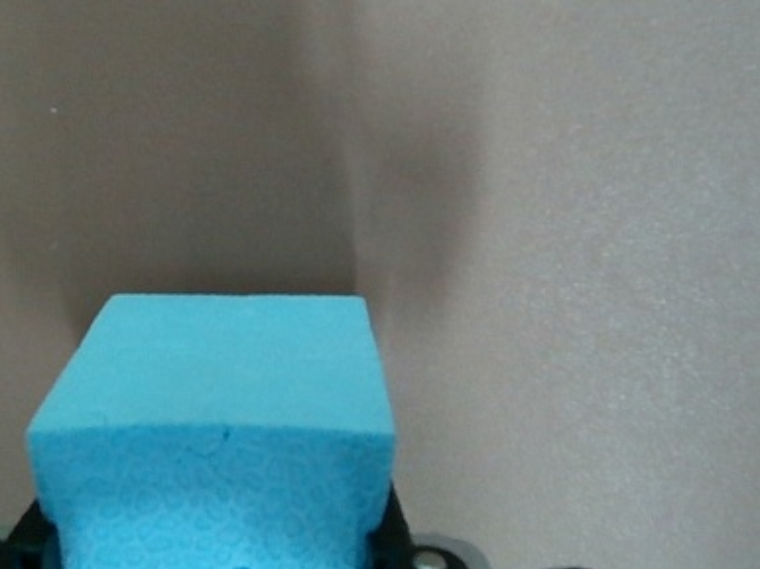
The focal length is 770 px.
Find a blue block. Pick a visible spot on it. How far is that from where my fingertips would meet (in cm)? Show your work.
Where the fingertips would meet: at (226, 517), depth ≈ 16.4 cm
Blue block: at (213, 436), depth ≈ 12.1 cm
Forward = object depth - fingertip depth = 12.1 - 16.4 = -4.3 cm
Right of the fingertips ≈ 0.1 cm
Down from the fingertips ≈ -2.9 cm
Distance = sqrt(forward^2 + right^2 + down^2) = sqrt((-4.3)^2 + 0.1^2 + (-2.9)^2) = 5.2 cm
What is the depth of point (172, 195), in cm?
18.3
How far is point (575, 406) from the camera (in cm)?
17.7
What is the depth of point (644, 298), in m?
0.167
